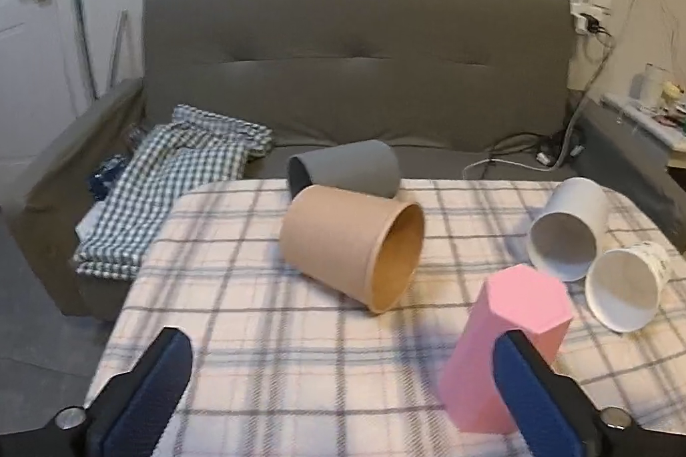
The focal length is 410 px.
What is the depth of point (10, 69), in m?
1.024
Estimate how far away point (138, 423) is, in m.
0.075
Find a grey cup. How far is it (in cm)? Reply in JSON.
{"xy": [365, 166], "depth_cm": 39.6}
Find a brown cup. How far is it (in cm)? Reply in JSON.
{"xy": [362, 244], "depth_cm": 27.5}
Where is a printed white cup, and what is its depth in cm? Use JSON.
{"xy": [624, 281], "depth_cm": 29.2}
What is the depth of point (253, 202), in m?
0.443
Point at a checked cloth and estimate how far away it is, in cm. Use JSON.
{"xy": [198, 148], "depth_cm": 88.3}
